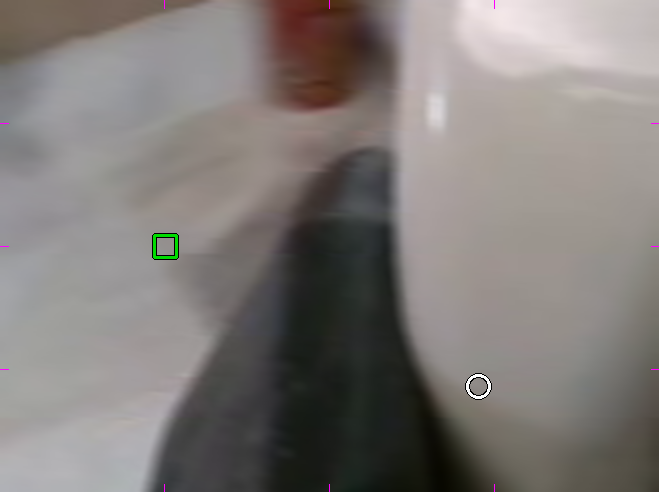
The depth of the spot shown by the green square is 98.8 cm.
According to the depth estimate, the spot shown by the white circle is 6.1 cm from the camera.
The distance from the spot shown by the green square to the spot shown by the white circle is 94.1 cm.
